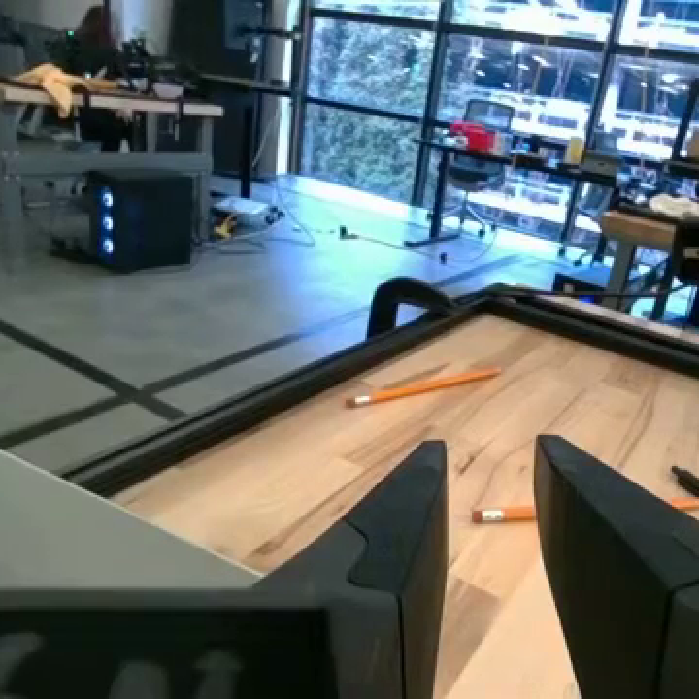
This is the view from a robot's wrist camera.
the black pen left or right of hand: right
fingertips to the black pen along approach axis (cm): 32.9
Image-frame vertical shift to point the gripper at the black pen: down
